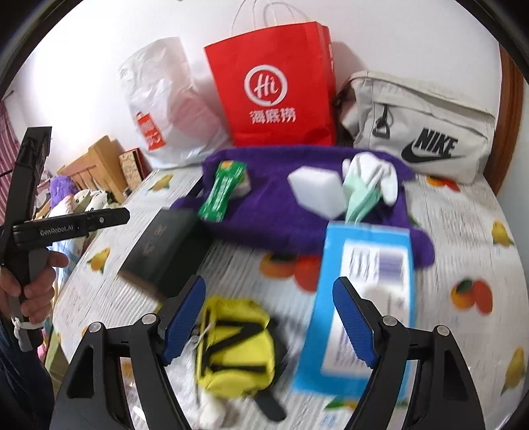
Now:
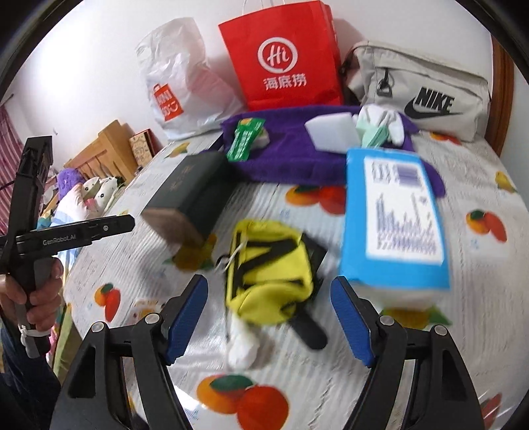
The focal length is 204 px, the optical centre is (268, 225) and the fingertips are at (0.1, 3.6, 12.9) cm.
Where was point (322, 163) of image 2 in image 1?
[300, 235]
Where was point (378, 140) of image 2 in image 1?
[366, 205]
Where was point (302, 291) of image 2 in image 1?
[264, 379]
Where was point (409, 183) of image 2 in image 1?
[389, 279]
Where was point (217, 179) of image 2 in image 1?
[190, 240]
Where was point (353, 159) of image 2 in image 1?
[331, 243]
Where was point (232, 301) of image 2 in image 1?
[201, 379]
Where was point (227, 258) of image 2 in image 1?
[197, 336]
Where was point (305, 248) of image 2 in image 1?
[271, 334]
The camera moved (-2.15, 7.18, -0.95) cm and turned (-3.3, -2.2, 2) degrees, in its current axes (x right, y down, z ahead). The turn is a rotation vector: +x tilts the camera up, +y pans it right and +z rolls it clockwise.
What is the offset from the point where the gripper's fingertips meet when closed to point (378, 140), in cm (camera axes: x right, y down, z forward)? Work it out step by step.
Same point in image 1: (366, 205)
Lens distortion: too large to triangulate
Depth ≈ 22.6 cm
Right of the camera ≈ 14.5 cm
Down from the camera ≈ -11.2 cm
Offset = (right, down, depth) - fingertips = (14.5, -11.2, 22.6) - (0.1, 3.6, 12.9) = (14.4, -14.8, 9.7) cm
Between the fingers? no
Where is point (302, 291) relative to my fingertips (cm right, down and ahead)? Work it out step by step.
Same point in image 1: (264, 379)
Lens distortion: too large to triangulate
Depth ≈ 15.3 cm
Right of the camera ≈ 2.6 cm
Down from the camera ≈ 5.2 cm
Offset = (right, down, depth) - fingertips = (2.6, 5.2, 15.3) - (0.1, 3.6, 12.9) = (2.5, 1.6, 2.4) cm
Between the fingers? no
